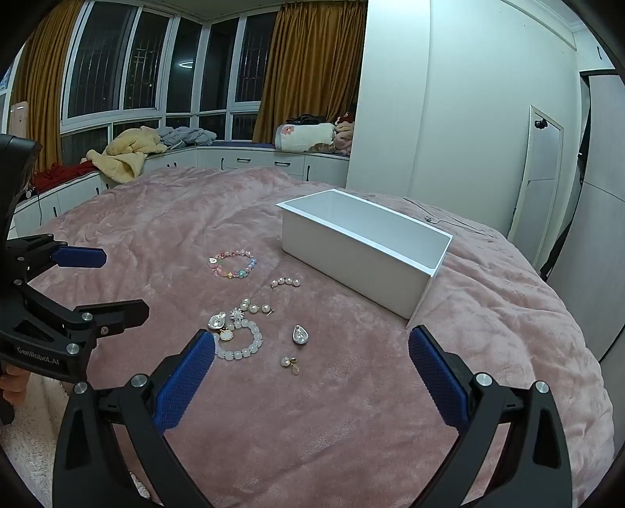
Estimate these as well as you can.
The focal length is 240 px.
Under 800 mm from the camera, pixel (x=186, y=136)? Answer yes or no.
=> No
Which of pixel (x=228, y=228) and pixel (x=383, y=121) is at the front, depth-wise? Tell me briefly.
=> Looks like pixel (x=228, y=228).
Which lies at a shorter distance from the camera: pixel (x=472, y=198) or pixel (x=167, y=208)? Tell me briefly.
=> The closer one is pixel (x=167, y=208).
